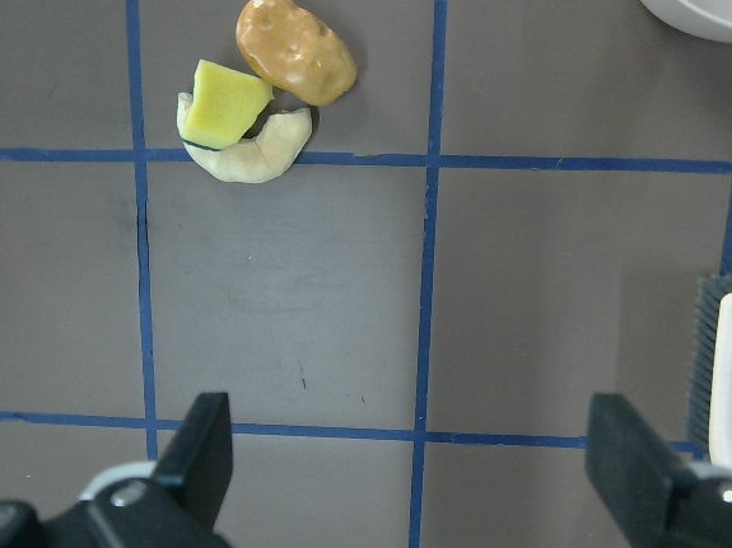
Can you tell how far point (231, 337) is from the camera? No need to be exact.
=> Approx. 50 cm.
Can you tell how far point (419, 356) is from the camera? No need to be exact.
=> Approx. 49 cm.
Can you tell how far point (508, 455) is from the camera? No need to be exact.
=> Approx. 50 cm.
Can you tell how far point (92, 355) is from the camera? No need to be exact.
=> Approx. 50 cm.
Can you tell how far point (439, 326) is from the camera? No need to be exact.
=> Approx. 49 cm.
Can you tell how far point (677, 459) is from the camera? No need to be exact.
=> Approx. 11 cm.
